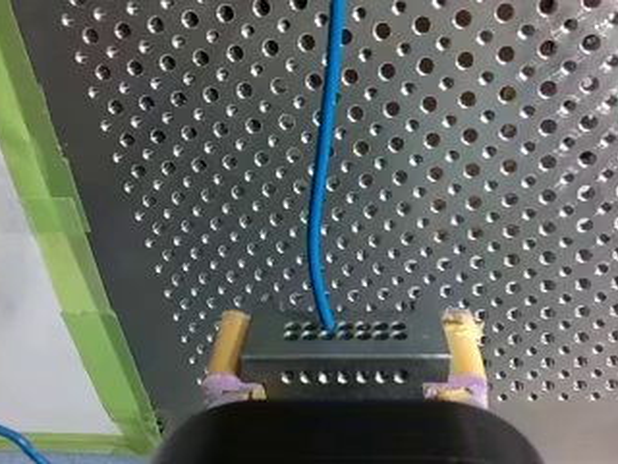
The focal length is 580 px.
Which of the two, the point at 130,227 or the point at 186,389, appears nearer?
the point at 130,227

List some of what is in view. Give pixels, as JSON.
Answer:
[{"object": "black connector", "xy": [344, 358]}, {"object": "blue cable", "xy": [319, 194]}]

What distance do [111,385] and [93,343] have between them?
4.2 cm

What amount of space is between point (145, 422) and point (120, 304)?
0.375ft

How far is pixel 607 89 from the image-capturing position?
0.950 ft

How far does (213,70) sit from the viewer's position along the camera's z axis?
32.7 centimetres

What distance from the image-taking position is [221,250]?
38.5cm

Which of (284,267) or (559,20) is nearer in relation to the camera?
(559,20)

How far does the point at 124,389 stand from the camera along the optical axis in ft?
1.513

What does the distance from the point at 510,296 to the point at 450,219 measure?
2.58 inches

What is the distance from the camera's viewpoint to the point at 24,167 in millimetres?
381

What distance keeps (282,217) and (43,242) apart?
17.1cm

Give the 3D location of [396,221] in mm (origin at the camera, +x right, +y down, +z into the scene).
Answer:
(53, -6, 349)

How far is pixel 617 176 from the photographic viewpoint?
0.309m

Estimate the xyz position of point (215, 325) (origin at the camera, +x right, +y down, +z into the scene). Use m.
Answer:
(-0.066, 0.067, 0.415)

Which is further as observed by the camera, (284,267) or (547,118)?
(284,267)

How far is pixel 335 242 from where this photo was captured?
364mm

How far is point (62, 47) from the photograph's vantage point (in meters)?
0.339
